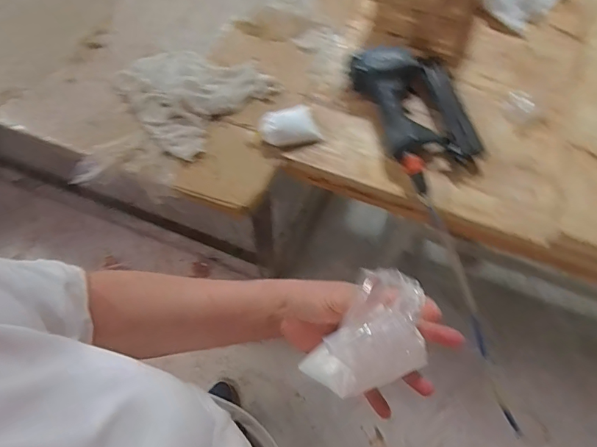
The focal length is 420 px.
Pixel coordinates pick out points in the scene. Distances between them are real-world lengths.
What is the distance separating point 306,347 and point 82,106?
0.596 metres

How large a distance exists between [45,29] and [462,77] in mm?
755

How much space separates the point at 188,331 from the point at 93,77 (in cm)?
55.8

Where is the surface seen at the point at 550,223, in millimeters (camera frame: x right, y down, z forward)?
(380, 1, 637)

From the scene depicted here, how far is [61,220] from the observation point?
4.662ft

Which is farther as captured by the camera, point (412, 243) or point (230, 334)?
point (412, 243)

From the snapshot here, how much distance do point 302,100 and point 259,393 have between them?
0.919m

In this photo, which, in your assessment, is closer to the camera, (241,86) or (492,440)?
(241,86)

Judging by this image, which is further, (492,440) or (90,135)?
(492,440)

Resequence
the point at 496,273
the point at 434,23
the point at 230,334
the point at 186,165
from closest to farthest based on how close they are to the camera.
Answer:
1. the point at 230,334
2. the point at 186,165
3. the point at 434,23
4. the point at 496,273

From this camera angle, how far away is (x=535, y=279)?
1397mm

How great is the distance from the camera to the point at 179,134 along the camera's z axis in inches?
26.87

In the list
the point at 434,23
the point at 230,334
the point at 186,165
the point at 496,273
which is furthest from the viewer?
the point at 496,273

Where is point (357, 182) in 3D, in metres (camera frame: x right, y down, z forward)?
(0.094, -0.065, 0.668)

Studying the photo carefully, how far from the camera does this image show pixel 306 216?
5.124 ft

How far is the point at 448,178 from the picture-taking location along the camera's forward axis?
0.680 metres

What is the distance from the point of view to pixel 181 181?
64.8 centimetres

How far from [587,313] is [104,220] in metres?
1.618

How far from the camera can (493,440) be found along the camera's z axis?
1.219m

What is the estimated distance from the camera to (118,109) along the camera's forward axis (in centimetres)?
71.6

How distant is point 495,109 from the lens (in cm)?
75.2

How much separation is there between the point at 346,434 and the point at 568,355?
749 mm

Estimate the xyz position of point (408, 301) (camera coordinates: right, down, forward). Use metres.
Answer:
(0.089, 0.063, 0.341)
